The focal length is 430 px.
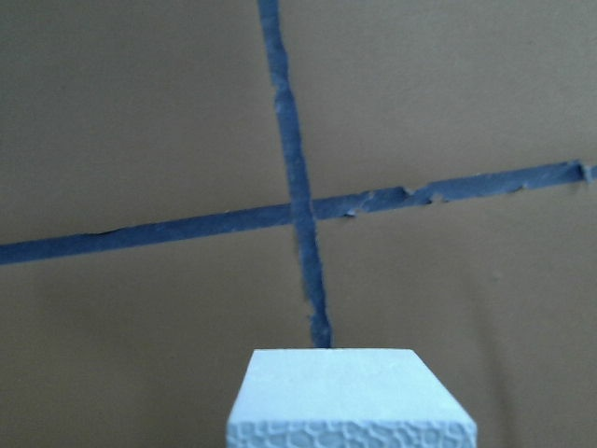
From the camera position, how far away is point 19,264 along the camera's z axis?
20.8 cm

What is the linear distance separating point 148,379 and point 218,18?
0.175 meters

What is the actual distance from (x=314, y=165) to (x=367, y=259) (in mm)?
49

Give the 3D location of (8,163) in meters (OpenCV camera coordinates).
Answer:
(-0.144, -0.029, 0.213)

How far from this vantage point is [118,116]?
21.0 cm

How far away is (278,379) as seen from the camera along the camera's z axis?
10.2 centimetres

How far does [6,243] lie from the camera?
0.688 ft

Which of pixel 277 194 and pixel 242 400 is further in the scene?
pixel 277 194

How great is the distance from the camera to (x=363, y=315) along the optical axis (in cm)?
19.3

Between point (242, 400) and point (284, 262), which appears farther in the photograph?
point (284, 262)

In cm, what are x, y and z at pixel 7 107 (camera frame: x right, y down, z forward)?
(-14.6, -5.8, 21.5)

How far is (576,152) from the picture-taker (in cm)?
19.2

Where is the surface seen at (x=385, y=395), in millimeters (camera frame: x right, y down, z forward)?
(19, 38, 94)

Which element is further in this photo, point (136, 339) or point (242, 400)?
point (136, 339)

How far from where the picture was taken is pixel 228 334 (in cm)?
19.7

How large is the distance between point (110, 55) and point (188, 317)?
134 mm

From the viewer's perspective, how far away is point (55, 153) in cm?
21.1

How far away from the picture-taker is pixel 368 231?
0.196 m

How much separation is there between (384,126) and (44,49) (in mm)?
174

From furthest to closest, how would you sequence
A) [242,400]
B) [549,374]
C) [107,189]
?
[107,189]
[549,374]
[242,400]

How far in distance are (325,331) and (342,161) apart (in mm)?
78

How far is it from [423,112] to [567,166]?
6.8 cm

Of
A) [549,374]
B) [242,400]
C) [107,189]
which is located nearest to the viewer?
[242,400]
